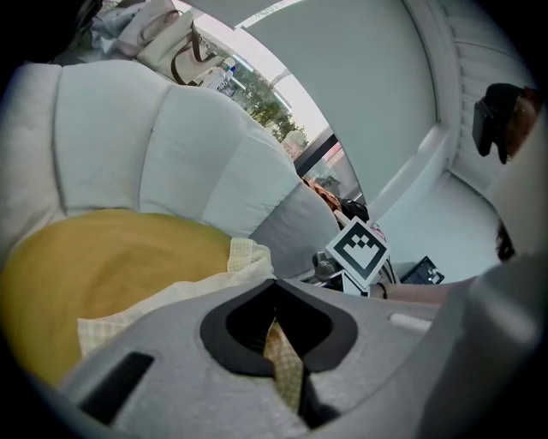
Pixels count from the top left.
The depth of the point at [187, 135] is 0.220 metres.
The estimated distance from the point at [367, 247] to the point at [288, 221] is 0.221 metres.
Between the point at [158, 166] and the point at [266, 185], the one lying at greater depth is the point at [266, 185].
